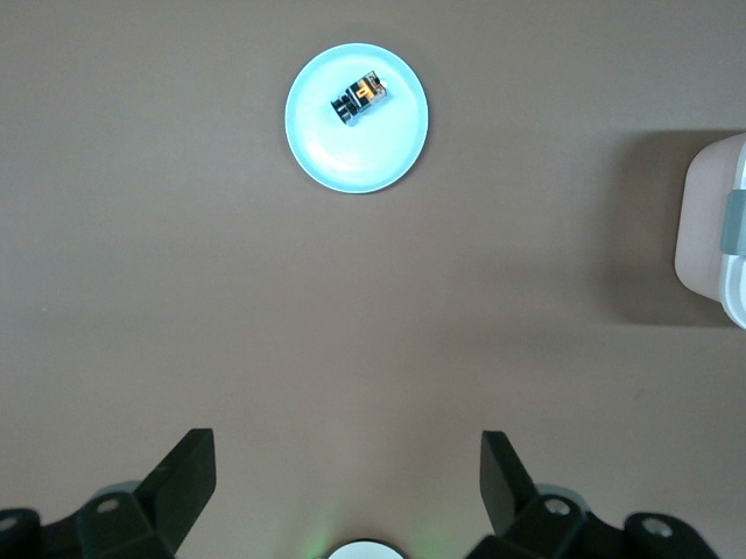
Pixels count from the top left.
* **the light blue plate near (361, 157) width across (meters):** 0.18
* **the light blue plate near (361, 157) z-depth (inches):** 24
